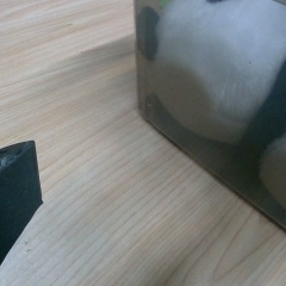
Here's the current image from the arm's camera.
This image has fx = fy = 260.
**Question:** Are the camera and the bin wall located at (199, 143) less than 30cm apart?
**Answer:** yep

**Question:** What's the camera's distance to the surface at (126, 60)? Roughly is fine. Tell me briefly.
**Answer:** Maybe 27cm.

**Question:** Estimate the distance between the camera and the surface at (5, 169). Roughly is fine. Tell me briefly.
**Answer:** It's 7cm away.

**Question:** how much farther is the surface at (229, 232) compared to the surface at (232, 63)
Roughly is fine. Tell me briefly.
**Answer:** 3cm, approximately.

**Question:** Estimate how far from the lens the surface at (280, 153) is. Roughly is fine. Tell me briefly.
**Answer:** Approximately 12cm.

**Question:** Find out if the surface at (106, 182) is farther than 7cm from the camera
**Answer:** yep

**Question:** I'd like the distance from the camera to the surface at (262, 26). Roughly is fine. Tell me briefly.
**Answer:** I'd estimate 11cm.

**Question:** Between the bin wall located at (199, 143) and the surface at (280, 153), what's the distance? Roughly is fine. Tell me briefly.
**Answer:** I get 6cm.

